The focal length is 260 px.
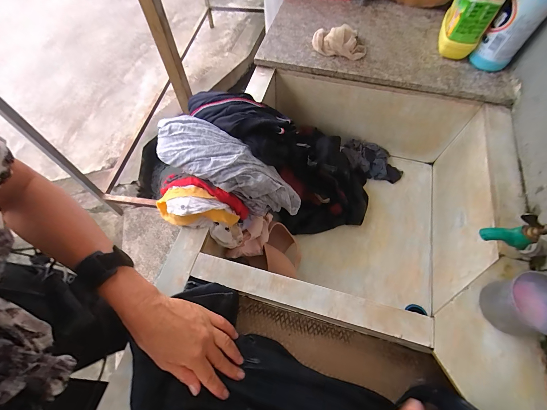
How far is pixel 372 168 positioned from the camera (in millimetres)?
690

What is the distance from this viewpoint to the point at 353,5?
27.93 inches

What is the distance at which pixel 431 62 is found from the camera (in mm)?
587

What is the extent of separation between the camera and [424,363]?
1.289 ft

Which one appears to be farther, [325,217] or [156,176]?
[156,176]

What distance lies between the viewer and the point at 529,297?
0.34 metres

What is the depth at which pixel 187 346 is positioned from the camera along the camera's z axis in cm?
30.7

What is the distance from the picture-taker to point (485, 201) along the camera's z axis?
0.46m

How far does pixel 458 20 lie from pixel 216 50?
187.4cm

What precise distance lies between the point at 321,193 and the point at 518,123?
401 millimetres

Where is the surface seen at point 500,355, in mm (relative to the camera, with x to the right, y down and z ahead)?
(291, 194, 331)

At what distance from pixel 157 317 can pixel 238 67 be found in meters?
2.11

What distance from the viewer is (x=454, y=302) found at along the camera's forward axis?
1.201 feet

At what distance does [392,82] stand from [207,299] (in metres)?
0.57

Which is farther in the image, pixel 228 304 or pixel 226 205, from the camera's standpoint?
pixel 226 205

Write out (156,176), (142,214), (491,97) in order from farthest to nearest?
(156,176)
(142,214)
(491,97)

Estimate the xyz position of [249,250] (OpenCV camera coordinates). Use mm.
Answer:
(-50, 96, 537)

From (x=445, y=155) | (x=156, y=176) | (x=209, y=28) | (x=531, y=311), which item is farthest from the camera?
(x=209, y=28)

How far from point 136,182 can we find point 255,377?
141.8 cm

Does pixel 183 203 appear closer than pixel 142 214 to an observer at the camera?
Yes

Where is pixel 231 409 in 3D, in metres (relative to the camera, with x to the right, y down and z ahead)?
(-0.054, 0.264, 0.333)

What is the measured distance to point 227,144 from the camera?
1.357 feet

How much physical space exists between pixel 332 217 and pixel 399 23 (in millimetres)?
512
